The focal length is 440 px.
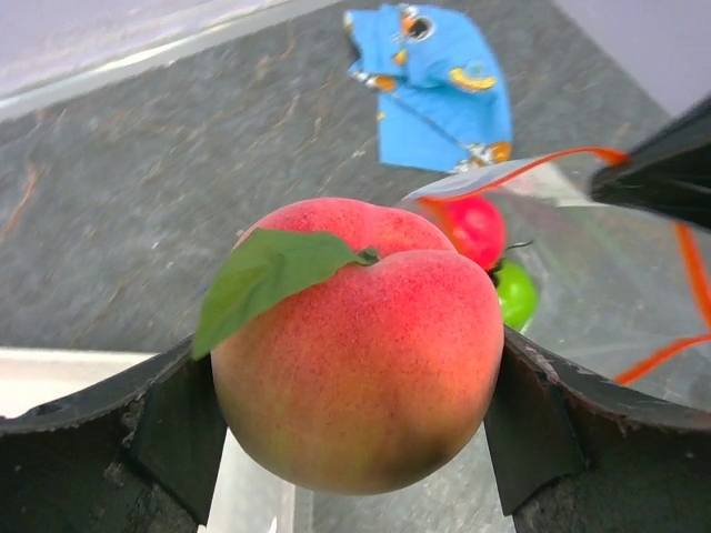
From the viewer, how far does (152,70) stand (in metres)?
0.479

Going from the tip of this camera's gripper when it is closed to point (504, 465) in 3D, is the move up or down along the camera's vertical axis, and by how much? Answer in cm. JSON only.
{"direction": "down", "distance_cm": 3.5}

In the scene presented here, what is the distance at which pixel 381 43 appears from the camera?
0.543 meters

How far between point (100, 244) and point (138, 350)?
108 millimetres

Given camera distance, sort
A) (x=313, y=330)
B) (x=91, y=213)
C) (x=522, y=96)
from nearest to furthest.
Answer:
(x=313, y=330) < (x=91, y=213) < (x=522, y=96)

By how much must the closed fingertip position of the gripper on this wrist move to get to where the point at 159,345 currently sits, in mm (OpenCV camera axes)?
(-175, 51, 227)

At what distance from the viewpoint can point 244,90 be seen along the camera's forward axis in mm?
495

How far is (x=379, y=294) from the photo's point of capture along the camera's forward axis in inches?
3.71

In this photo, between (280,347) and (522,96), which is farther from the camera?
(522,96)

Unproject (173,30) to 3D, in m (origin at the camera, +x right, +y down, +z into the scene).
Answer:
(-0.218, -0.273, 0.497)

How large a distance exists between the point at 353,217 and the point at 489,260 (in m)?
0.286

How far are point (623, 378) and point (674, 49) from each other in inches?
19.56

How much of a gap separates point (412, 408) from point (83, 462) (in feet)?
0.194

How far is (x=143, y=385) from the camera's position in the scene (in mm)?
86

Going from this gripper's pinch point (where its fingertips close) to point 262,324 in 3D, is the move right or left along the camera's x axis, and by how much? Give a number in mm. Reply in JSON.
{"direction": "left", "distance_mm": 19}

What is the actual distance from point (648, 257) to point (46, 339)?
0.649 meters

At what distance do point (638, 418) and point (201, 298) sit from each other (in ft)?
1.266

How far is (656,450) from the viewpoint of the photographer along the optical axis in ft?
0.185

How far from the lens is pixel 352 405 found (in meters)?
0.090

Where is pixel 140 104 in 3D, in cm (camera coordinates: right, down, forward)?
(-23.7, -17.2, 46.0)

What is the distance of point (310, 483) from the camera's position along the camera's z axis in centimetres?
9.9

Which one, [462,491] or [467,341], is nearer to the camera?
[467,341]

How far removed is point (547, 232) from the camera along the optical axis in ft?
1.686

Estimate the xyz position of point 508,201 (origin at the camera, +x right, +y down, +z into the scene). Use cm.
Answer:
(17.5, -7.7, 52.0)

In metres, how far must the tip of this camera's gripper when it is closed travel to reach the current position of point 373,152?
0.384

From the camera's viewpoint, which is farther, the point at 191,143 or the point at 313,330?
the point at 191,143

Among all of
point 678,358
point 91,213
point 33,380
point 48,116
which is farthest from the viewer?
point 678,358
